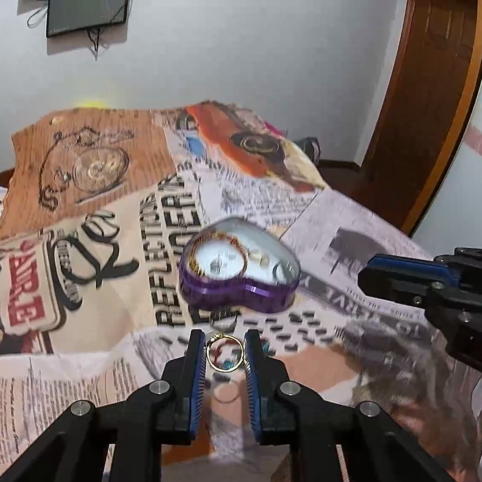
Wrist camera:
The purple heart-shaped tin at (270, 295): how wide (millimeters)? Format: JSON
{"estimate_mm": 101}

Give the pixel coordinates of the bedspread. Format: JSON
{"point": [78, 381]}

